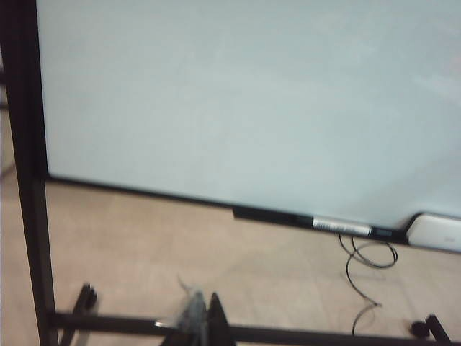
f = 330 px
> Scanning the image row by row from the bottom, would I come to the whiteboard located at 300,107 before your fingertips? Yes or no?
No.
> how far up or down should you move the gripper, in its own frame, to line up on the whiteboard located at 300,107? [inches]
2.5 down
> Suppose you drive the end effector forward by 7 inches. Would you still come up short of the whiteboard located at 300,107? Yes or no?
Yes.
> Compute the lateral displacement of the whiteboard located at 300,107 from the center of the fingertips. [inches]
3.7 right
